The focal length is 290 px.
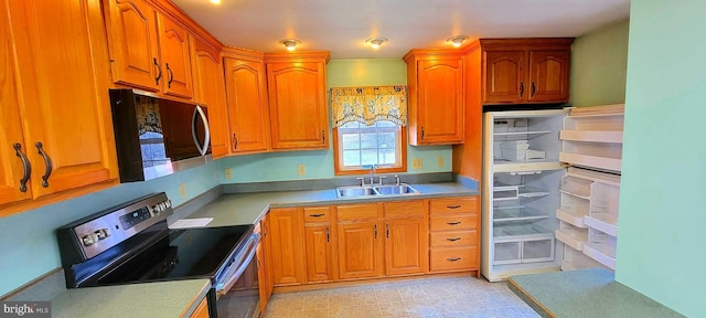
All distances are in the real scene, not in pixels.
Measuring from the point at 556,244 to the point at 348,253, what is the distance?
6.68ft

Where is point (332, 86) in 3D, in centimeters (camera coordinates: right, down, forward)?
(-22, -78, 311)

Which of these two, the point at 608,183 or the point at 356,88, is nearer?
the point at 608,183

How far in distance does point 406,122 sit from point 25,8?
9.16ft

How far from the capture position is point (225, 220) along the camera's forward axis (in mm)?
2150

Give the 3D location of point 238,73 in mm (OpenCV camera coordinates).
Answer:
(-1021, -765, 2586)

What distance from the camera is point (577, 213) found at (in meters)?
2.56

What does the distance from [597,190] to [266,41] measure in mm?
2922

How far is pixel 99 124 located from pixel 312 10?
1.31 m

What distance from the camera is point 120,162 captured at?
1.19m

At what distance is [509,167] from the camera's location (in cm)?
268

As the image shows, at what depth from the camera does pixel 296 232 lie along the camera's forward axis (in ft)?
8.78

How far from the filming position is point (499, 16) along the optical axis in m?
2.04

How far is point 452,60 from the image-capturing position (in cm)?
288

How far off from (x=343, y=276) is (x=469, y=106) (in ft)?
6.75

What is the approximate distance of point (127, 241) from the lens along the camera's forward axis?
5.16ft

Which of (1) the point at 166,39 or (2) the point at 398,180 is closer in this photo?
(1) the point at 166,39

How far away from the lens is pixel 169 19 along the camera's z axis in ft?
5.53

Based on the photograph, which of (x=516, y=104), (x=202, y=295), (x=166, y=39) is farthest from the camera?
(x=516, y=104)

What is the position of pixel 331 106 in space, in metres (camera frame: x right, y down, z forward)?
(-0.23, -0.56, 3.10)

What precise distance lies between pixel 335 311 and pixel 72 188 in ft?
6.70

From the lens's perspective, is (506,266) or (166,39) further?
(506,266)

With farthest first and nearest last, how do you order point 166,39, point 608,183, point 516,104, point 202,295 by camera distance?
point 516,104, point 608,183, point 166,39, point 202,295
